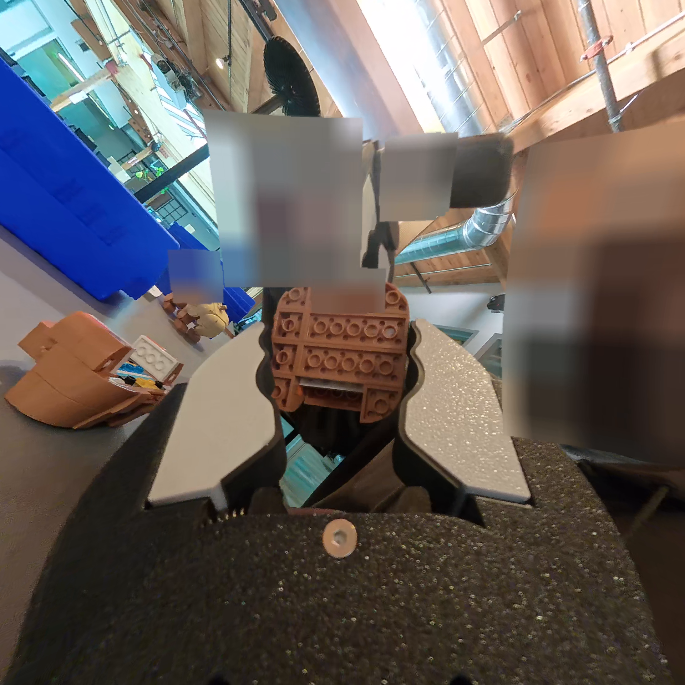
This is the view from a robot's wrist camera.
[request] Say the depth of the grey table at (55, 482). Use metres.
[reply] 0.12 m.
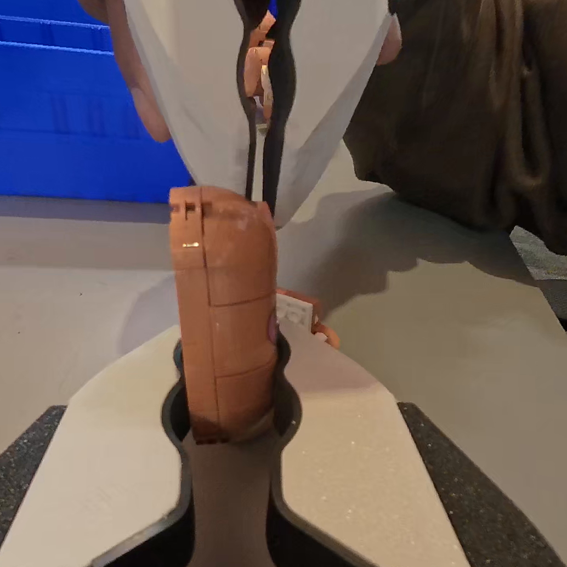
[request] Say the depth of the brown lego model at (227, 318). Use metres.
[reply] 0.09 m.
